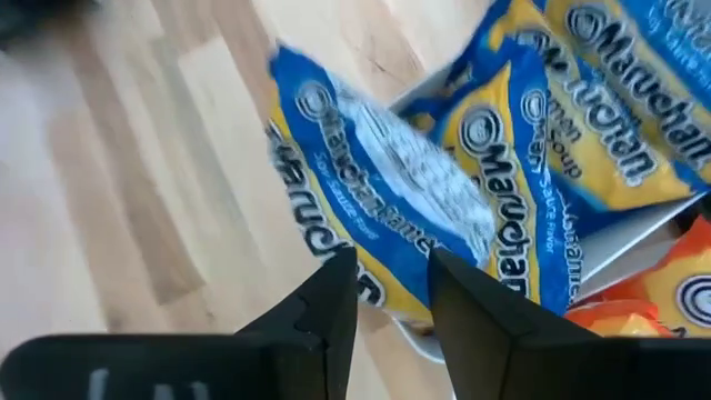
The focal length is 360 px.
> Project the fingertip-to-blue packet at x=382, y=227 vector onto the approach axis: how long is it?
2.6 cm
